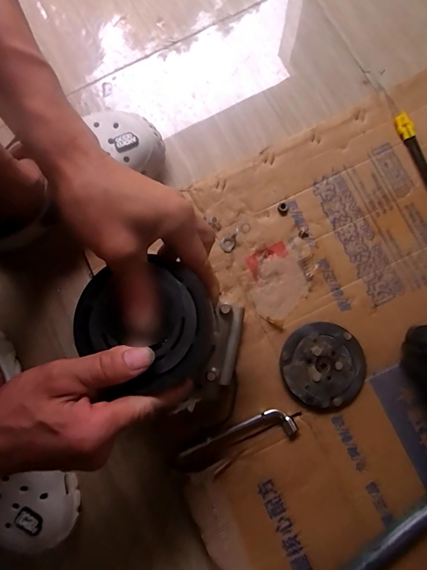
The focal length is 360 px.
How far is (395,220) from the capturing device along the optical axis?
0.468m

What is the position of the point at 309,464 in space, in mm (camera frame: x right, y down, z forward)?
(113, 211, 421)

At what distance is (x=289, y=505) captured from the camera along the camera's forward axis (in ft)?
1.362

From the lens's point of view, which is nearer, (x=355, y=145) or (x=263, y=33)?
(x=355, y=145)

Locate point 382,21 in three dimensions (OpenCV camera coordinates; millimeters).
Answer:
(248, -387, 526)

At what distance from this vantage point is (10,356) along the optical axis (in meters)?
0.446

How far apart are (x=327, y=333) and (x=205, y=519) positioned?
0.255 metres

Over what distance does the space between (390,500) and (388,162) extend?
418 millimetres

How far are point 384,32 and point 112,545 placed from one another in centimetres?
78.1

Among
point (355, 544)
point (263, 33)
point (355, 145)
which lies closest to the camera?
point (355, 544)

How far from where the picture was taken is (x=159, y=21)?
540 millimetres

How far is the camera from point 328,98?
51.2cm

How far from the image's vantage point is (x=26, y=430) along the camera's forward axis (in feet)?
0.760

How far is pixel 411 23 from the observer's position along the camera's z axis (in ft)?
1.714

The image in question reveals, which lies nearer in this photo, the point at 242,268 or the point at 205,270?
the point at 205,270

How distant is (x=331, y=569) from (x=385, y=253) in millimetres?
374

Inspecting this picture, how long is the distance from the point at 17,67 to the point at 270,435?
16.50 inches

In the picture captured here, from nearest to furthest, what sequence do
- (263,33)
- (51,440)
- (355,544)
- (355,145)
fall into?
(51,440) < (355,544) < (355,145) < (263,33)

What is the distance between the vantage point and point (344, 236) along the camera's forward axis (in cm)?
46.9

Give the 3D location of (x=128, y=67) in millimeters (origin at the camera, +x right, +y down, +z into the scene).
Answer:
(-126, -322, 531)

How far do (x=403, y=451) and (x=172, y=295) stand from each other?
35.9 centimetres

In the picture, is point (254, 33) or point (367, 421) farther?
point (254, 33)

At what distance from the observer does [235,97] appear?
51.5 cm
